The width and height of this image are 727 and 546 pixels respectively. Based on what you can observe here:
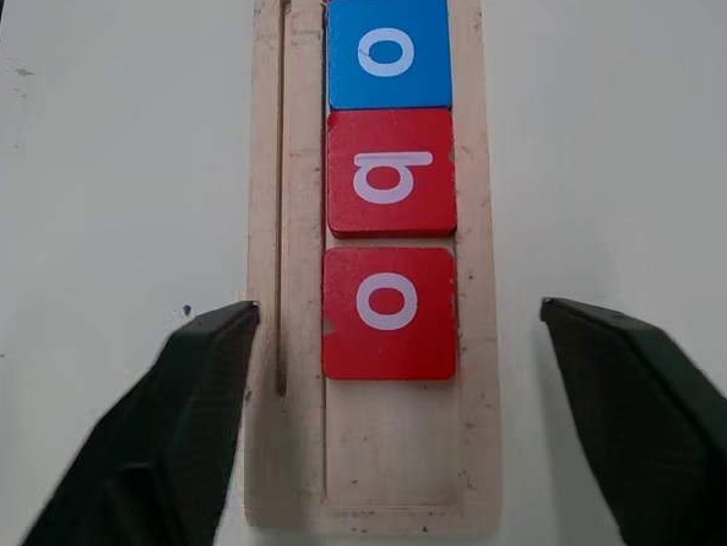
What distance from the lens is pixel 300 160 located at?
0.379 feet

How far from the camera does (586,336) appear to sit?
8.7 centimetres

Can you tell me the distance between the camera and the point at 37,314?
0.406ft

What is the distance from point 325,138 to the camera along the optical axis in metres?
0.116

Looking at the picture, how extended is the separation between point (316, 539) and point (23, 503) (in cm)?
7.3

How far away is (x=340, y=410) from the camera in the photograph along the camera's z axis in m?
0.106

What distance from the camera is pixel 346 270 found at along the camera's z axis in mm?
107

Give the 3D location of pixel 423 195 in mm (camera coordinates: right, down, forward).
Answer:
(13, -17, 109)

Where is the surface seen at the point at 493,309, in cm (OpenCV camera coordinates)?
(2.9, 0.8, 10.9)

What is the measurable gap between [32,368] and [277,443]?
7.0 cm

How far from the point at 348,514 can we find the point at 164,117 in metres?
0.110

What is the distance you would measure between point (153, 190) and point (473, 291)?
0.086 metres

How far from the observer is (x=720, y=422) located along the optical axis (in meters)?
0.061

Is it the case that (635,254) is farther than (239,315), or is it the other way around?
(635,254)

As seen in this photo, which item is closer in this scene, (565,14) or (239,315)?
(239,315)

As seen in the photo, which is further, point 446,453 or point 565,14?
point 565,14

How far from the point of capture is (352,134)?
0.113 meters

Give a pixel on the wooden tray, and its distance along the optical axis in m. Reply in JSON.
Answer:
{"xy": [394, 449], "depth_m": 0.105}
